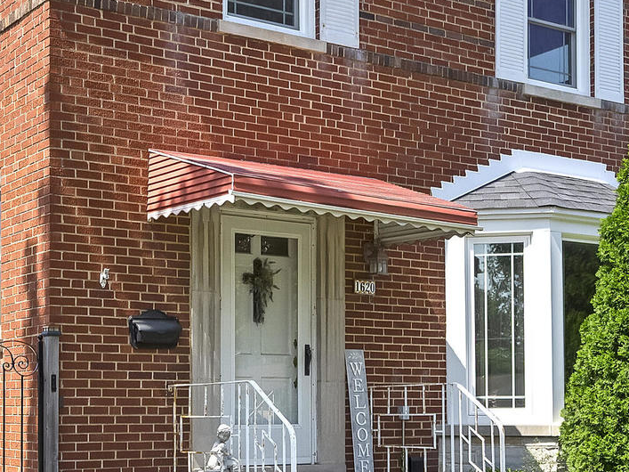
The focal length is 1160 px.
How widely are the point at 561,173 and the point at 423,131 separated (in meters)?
1.98

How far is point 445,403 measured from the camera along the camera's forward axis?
37.4 ft

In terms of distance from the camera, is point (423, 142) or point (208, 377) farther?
point (423, 142)

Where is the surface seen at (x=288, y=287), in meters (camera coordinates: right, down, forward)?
(-0.24, 0.46, 10.63)

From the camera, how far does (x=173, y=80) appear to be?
32.8 feet

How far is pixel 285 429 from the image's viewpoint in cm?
857

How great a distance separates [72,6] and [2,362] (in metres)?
3.16

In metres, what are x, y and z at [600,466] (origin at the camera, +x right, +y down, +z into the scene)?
(2.36, 1.91, 9.99)

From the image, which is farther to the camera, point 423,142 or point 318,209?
point 423,142

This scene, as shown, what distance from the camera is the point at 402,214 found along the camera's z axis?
9.54 metres

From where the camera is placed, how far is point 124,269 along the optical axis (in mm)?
9517

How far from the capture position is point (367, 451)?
419 inches

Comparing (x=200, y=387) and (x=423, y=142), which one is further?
(x=423, y=142)

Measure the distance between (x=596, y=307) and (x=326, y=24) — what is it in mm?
3574

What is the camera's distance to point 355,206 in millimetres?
9307

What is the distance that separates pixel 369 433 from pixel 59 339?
3173 mm

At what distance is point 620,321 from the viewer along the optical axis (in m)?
10.3

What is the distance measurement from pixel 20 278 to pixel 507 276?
4.85 meters

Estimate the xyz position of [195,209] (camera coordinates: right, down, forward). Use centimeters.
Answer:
(-96, -21, 927)

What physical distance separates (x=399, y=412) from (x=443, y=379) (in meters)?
0.67

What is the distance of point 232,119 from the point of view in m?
10.3
